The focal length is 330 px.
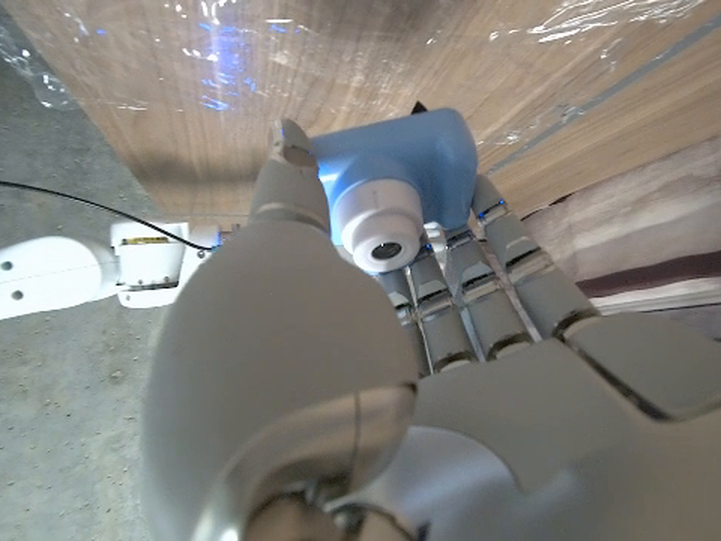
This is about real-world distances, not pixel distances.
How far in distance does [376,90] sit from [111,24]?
0.609 feet

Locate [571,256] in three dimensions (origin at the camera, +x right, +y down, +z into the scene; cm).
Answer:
(43.5, -2.7, 64.3)

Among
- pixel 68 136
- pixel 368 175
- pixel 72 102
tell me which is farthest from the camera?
pixel 68 136

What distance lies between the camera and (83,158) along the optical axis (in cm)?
78.1

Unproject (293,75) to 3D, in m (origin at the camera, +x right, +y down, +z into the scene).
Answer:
(-0.052, -0.145, 0.284)

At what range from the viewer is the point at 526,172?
513 mm

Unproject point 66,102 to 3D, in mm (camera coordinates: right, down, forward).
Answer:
(-228, -121, 295)

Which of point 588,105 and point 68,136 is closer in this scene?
point 588,105

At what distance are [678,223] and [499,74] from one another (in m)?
0.412

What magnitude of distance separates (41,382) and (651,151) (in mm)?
1129

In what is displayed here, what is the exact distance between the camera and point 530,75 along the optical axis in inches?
11.47

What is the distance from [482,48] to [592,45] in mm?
93

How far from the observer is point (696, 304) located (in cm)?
43.7

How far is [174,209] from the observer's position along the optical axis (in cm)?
58.0

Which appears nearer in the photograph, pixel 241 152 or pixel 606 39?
pixel 606 39

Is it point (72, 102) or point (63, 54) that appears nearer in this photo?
point (63, 54)

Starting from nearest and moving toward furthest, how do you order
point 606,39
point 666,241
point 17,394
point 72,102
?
1. point 606,39
2. point 72,102
3. point 666,241
4. point 17,394

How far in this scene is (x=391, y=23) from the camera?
0.235 metres

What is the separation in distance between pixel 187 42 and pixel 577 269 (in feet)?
2.251

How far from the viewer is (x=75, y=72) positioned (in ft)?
0.906

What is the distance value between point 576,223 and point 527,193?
0.401 feet

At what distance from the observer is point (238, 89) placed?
0.982ft

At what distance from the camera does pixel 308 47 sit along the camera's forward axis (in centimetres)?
25.6
